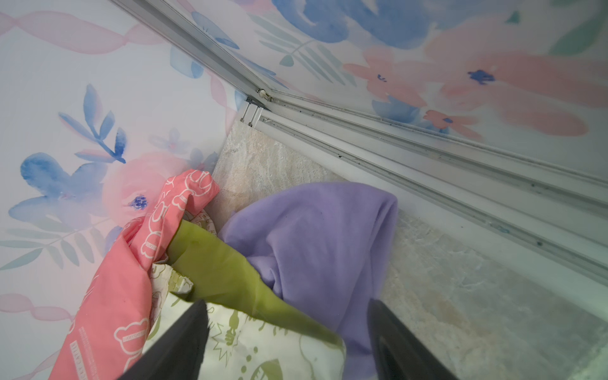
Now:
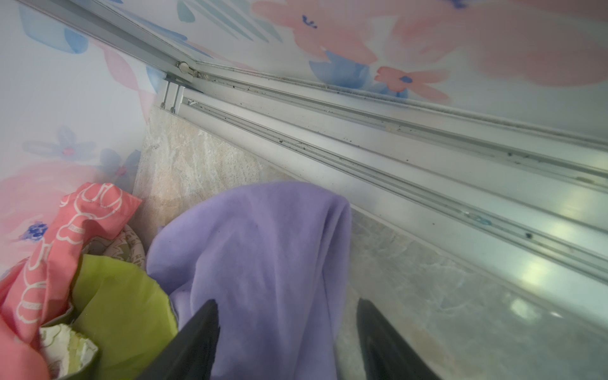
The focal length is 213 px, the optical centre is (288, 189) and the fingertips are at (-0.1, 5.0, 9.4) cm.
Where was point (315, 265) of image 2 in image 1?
[368, 238]
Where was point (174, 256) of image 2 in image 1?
[246, 232]
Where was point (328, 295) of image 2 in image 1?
[373, 267]
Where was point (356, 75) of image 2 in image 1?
[408, 113]
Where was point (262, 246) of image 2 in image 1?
[324, 226]
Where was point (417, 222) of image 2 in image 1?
[449, 224]
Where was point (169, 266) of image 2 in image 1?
[241, 239]
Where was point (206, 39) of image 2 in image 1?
[293, 77]
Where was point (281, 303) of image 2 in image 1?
[342, 262]
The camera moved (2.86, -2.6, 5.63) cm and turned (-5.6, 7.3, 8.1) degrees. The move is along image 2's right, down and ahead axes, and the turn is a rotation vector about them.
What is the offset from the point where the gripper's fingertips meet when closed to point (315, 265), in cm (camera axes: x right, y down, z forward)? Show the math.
Match in image 1: (368, 238)
Lens distortion: small
With the camera's turn undone = (368, 238) rotated by (5.6, -7.3, -8.1) degrees = (342, 206)
Shift in y = 206 - 265 = -59 px
Pixels from centre = 206 - 189 = 17 px
Depth = (focal length * move down - pixels from centre * move ahead) / shift = (213 * (-2.6) - 17 * 5.63) / (-59) = (-553.8 - 95.71) / (-59) = -649.51 / (-59) = 11.0 cm
Right of the camera: about 1.4 cm
Down from the camera: about 3.7 cm
From the fingertips = (right, down, depth) - fingertips = (1.4, 3.7, 11.0) - (-0.1, 5.0, 9.4) = (1.5, -1.3, 1.6) cm
Would the fingertips close on that exact spot? no
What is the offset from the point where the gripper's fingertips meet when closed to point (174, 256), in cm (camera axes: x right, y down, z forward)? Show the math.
Match in image 1: (246, 232)
Lens distortion: small
With the camera's turn undone = (246, 232) rotated by (5.6, -7.3, -8.1) degrees = (223, 219)
Shift in x = 223 - 174 = 49 px
Pixels from centre = 223 - 288 = -65 px
Depth = (focal length * move right - pixels from centre * move ahead) / shift = (213 * 2.86 - (-65) * 5.63) / 49 = (609.18 - (-365.95)) / 49 = 975.13 / 49 = 19.9 cm
Right of the camera: about -10.6 cm
Down from the camera: about 5.8 cm
From the fingertips = (right, down, depth) - fingertips = (-10.6, 5.8, 19.9) - (-0.1, 5.0, 9.4) = (-10.5, 0.8, 10.5) cm
Would the fingertips close on that exact spot? no
